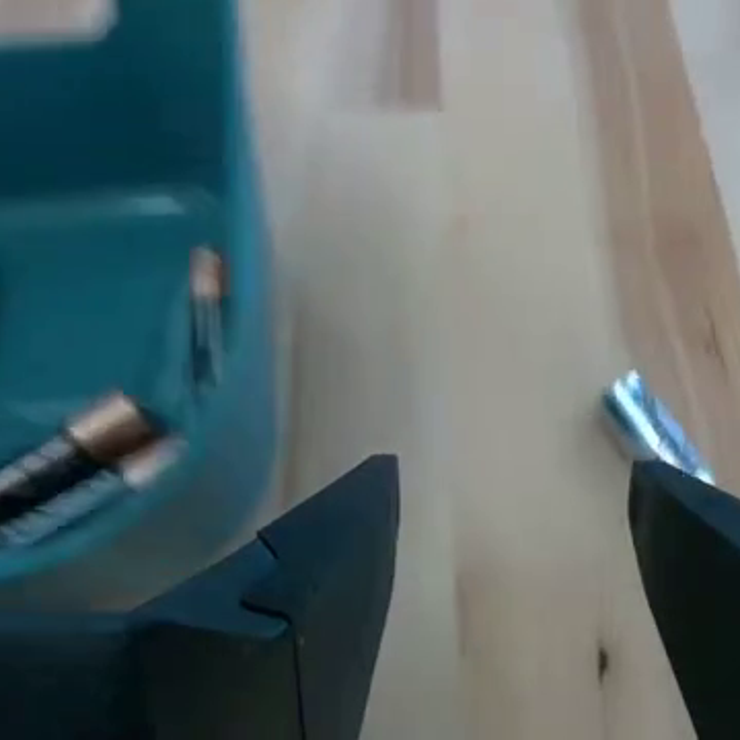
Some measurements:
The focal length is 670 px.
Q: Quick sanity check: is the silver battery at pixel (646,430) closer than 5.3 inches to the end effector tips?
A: Yes.
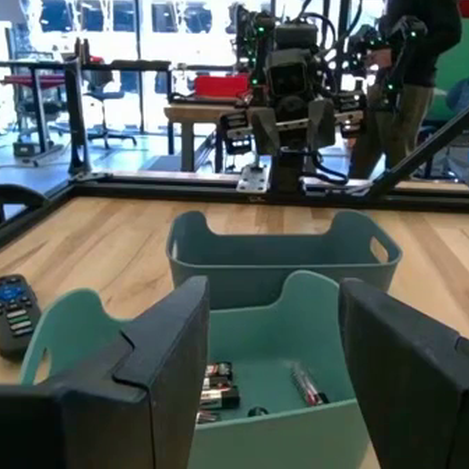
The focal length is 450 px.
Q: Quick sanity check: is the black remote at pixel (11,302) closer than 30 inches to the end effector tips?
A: Yes.
